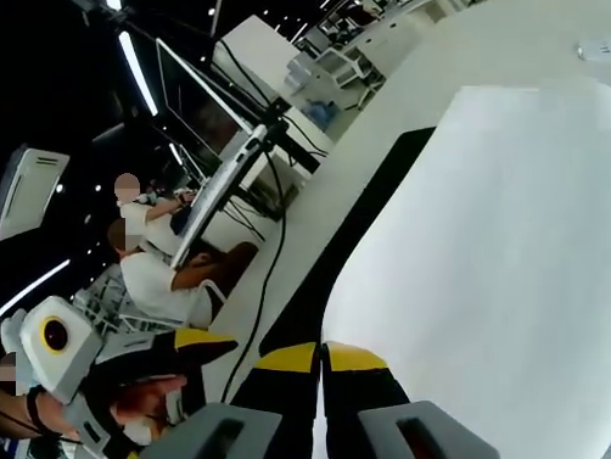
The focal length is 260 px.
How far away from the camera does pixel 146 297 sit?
111.4 cm

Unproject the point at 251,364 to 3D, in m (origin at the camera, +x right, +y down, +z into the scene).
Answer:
(-0.062, 0.152, 0.257)

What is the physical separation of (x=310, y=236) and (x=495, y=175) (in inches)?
9.06

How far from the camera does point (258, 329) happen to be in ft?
0.956

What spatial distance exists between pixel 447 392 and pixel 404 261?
0.332 ft

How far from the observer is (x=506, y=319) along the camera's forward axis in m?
0.099

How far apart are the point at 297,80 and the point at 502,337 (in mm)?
4081

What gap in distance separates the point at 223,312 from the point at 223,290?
93.2 cm

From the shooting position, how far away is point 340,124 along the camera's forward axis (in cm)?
319.2

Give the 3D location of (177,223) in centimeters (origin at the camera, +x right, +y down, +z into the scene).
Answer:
(-31.3, -1.6, 57.1)

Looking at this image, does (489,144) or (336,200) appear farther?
(336,200)

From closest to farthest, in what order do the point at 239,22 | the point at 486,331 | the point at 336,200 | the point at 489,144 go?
the point at 486,331, the point at 489,144, the point at 336,200, the point at 239,22

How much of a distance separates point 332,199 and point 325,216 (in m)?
0.032

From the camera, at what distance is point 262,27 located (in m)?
3.531

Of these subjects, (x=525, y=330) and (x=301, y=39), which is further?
(x=301, y=39)

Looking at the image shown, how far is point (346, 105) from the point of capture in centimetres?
324.2

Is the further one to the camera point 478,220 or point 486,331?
point 478,220

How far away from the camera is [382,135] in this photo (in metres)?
0.352

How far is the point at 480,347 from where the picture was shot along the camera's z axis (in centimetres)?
10.3

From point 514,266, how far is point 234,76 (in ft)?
15.946

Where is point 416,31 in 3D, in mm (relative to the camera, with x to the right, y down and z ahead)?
(950, -1750, 1594)

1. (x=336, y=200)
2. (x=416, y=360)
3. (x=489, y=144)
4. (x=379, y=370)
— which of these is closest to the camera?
(x=379, y=370)

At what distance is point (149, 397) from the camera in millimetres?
158
